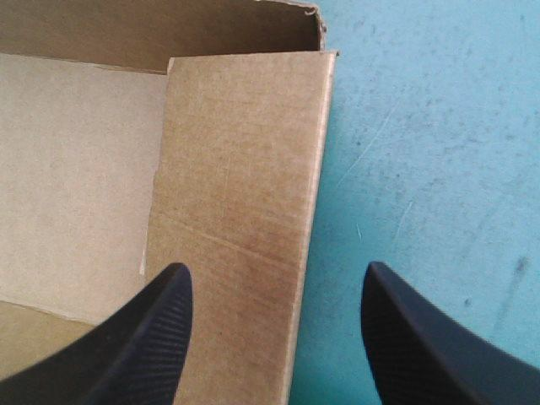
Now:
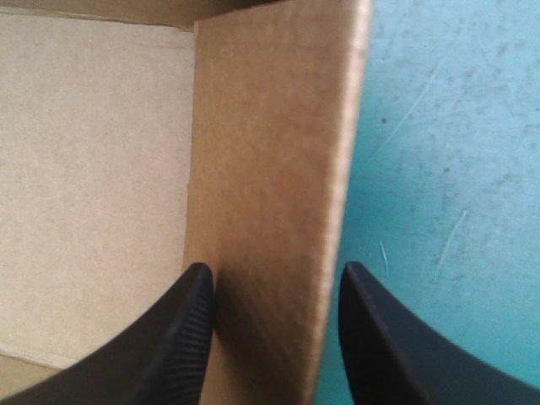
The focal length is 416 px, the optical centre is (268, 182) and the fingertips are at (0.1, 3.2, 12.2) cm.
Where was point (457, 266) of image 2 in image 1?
[407, 240]
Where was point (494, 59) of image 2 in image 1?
[424, 108]
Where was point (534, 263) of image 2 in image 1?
[455, 237]
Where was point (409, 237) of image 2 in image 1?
[375, 220]
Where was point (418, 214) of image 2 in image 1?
[380, 205]
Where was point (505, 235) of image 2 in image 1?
[436, 218]
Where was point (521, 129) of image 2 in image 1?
[442, 150]
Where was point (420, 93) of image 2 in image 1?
[380, 127]
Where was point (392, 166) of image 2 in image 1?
[364, 173]
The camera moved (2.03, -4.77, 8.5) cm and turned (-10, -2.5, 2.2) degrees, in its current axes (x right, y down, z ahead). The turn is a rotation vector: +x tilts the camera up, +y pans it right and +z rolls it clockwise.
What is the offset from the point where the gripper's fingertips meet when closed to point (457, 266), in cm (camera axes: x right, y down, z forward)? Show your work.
In image 1: (407, 240)
Lens distortion: small
Corrected for the turn = (407, 240) rotated by (10, 2.5, -2.2) degrees = (427, 162)
Parallax in y = 162 - 266 = -104 px
Pixels from centre = 162 - 182 = -20 px
Depth = (focal length * move down - pixels from centre * move ahead) / parallax = (416 * (-4.77) - (-20) * 8.5) / (-104) = (-1984.32 - (-170)) / (-104) = -1814.32 / (-104) = 17.4 cm
Right of the camera = (x - centre x) * depth / focal length = (457 - 268) * 17.4 / 416 = 7.9 cm
Down from the camera = (y - centre y) * depth / focal length = (266 - 182) * 17.4 / 416 = 3.5 cm
Offset = (right, down, depth) - fingertips = (7.9, 3.5, 17.4) - (0.1, 3.2, 12.2) = (7.8, 0.3, 5.2) cm
If I closed now, would that point be between the fingertips? no
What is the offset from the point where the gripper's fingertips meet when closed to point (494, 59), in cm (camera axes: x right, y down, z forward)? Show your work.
In image 1: (424, 108)
Lens distortion: small
Corrected for the turn = (424, 108) rotated by (10, 2.5, -2.2) degrees = (449, 21)
Parallax in x = 449 - 494 = -45 px
Pixels from centre = 449 - 268 = 181 px
Depth = (focal length * move right - pixels from centre * move ahead) / parallax = (416 * 2.03 - 181 * 8.5) / (-45) = (844.48 - 1538.5) / (-45) = -694.02 / (-45) = 15.4 cm
Right of the camera = (x - centre x) * depth / focal length = (494 - 268) * 15.4 / 416 = 8.4 cm
Down from the camera = (y - centre y) * depth / focal length = (59 - 182) * 15.4 / 416 = -4.6 cm
Offset = (right, down, depth) - fingertips = (8.4, -4.6, 15.4) - (0.1, 3.2, 12.2) = (8.3, -7.8, 3.2) cm
If I closed now, would that point be between the fingertips? no
